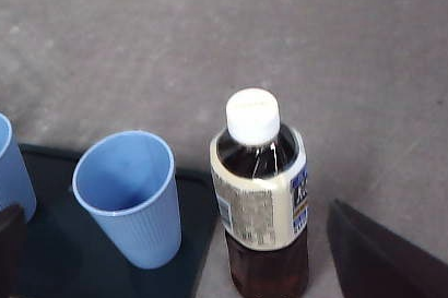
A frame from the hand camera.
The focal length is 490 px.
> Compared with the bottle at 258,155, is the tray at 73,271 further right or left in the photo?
left
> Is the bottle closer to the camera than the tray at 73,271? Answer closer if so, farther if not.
closer
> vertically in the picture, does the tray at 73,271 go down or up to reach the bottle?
up
